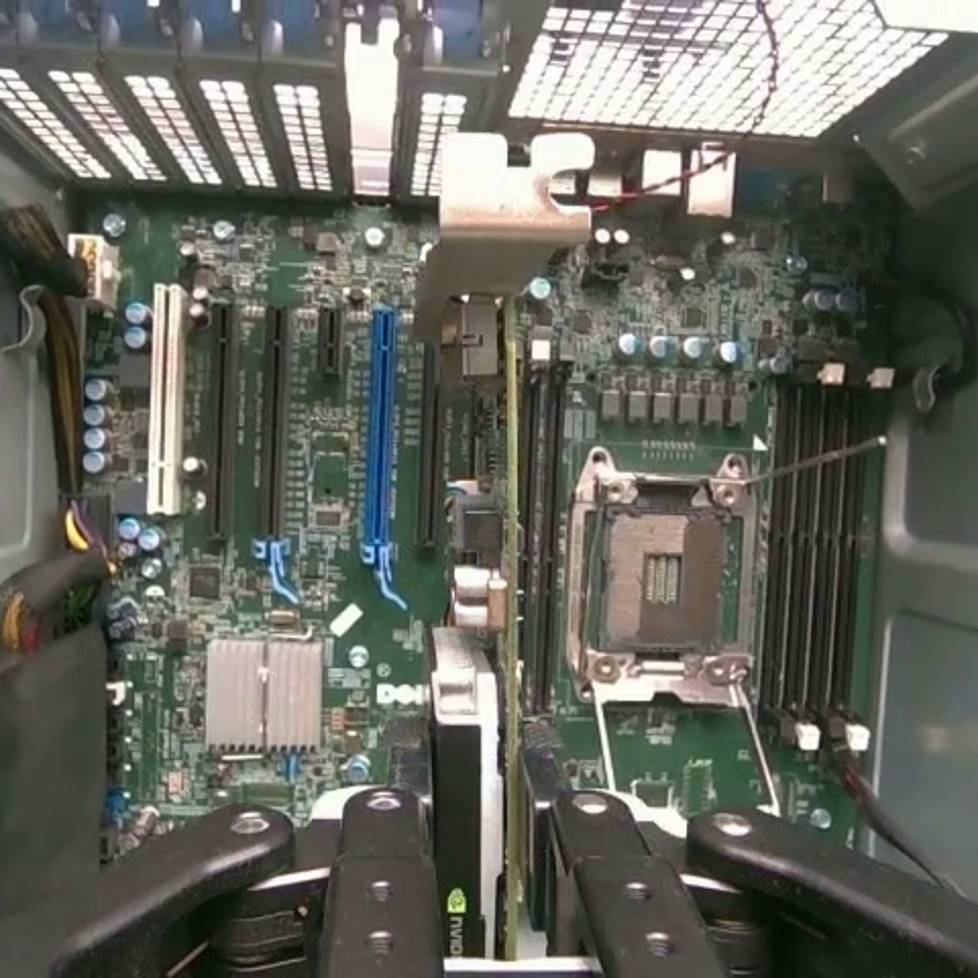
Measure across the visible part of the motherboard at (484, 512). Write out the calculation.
True size ~ 30.9 cm
Endpoints: (116, 518), (877, 506)
Size in the image = sqrt((877 - 116)**2 + (518 - 506)**2) = 761 px
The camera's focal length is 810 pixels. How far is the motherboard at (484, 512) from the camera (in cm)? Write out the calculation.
Depth = focal length * true size / size in the image = 810 * 30.9 / 761 = 32.9 cm
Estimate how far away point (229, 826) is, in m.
0.10
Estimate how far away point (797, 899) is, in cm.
9.0
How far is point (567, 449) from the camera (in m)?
0.32
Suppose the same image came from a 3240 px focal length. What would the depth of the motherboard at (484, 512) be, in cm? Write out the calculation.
Depth = focal length * true size / size in the image = 3240 * 30.9 / 761 = 131.6 cm
